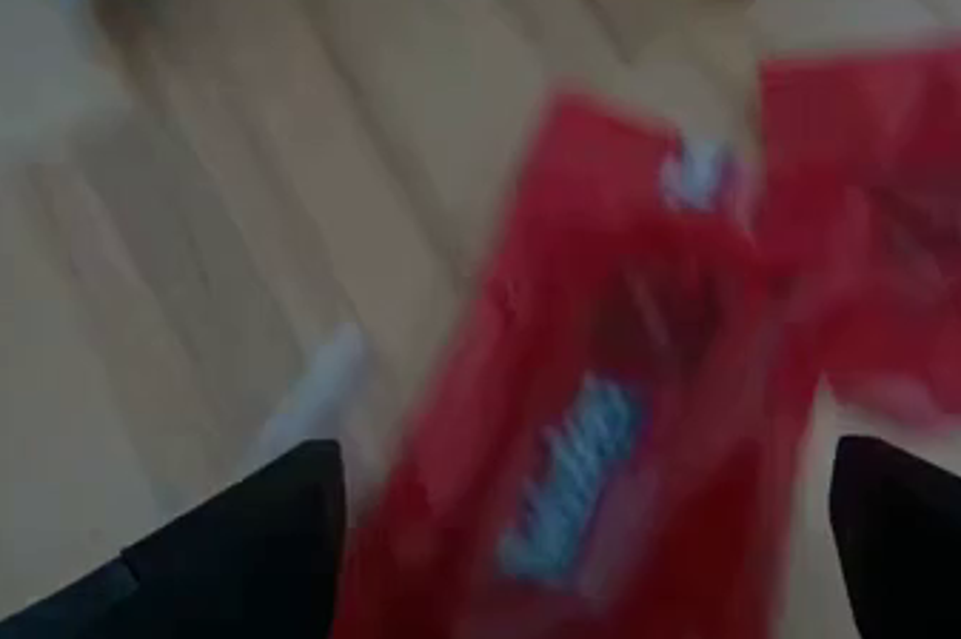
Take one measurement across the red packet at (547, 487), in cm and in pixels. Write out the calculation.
Physical span ≈ 5.0 cm
Edges: (402, 453), (782, 542)
Span in the image = √((782 − 402)² + (542 − 453)²) = 390 px
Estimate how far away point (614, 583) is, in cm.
11.1
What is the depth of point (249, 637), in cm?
7.7
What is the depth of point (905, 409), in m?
0.124
